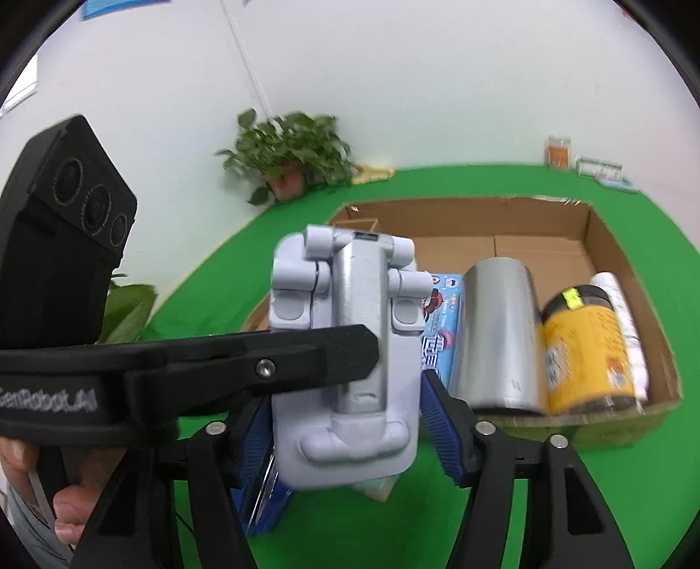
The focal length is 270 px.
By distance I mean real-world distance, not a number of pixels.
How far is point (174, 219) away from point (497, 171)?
3.429 ft

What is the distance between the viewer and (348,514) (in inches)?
7.48

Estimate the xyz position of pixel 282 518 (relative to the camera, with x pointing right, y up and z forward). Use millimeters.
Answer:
(-67, -213, 197)

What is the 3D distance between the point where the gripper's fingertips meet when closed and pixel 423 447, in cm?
15.2

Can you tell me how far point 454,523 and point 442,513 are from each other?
0.050 ft

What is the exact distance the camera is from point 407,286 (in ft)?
0.363

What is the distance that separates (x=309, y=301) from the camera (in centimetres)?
10.2

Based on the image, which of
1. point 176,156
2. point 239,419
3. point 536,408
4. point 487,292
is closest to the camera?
point 239,419

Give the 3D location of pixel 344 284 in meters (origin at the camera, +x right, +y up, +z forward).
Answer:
(-0.002, 0.007, 0.097)

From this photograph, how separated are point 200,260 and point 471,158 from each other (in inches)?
40.60

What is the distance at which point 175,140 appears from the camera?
60.4 cm

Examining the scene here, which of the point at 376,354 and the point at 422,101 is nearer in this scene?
the point at 376,354

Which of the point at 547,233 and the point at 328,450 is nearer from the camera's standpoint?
the point at 328,450

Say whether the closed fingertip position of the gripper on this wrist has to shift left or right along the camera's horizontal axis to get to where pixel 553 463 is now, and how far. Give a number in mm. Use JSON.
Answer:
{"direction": "right", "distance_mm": 59}

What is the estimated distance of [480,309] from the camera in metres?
0.224

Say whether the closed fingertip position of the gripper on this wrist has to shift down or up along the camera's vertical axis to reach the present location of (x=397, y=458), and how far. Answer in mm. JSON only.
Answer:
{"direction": "down", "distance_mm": 29}

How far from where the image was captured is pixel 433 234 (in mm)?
474

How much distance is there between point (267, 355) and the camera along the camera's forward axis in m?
0.066

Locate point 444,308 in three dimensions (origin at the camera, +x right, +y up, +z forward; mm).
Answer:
(107, -6, 292)

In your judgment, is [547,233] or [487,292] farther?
[547,233]

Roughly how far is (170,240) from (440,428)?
893 mm

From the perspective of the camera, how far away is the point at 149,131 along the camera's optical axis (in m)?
0.513

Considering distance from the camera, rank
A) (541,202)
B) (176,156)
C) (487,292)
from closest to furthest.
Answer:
(487,292) → (541,202) → (176,156)

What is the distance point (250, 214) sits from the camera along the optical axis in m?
0.958

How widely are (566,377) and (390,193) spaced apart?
2.316ft

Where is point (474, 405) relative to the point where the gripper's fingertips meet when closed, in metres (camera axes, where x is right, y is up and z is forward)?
(0.087, -0.035, 0.037)

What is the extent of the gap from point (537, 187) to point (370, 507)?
807 millimetres
